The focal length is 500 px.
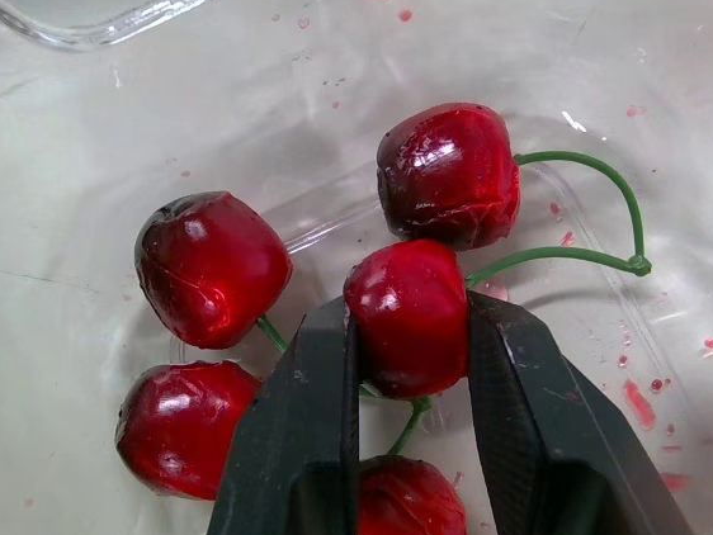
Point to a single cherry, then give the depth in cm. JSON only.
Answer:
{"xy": [410, 320], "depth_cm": 8.6}

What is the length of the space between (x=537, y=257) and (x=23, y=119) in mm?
144

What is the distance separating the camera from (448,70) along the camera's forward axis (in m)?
0.133

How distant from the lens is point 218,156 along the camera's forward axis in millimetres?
136

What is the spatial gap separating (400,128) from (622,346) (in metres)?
0.072

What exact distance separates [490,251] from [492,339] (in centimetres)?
5.0

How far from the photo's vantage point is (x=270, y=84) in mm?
138

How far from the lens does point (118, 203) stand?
0.442ft

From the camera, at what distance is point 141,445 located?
10.0 cm

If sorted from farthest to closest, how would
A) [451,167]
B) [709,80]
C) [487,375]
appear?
[709,80], [451,167], [487,375]

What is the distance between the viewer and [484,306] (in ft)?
0.282

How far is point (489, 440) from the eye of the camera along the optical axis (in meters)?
0.078

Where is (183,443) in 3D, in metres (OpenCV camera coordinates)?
(-0.034, 0.035, 0.099)

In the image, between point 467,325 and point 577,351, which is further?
point 577,351

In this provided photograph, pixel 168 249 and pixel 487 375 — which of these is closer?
pixel 487 375

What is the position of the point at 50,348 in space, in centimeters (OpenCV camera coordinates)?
(-7.8, 2.1, 12.8)

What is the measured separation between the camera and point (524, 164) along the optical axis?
0.123 metres

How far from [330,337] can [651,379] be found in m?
0.081
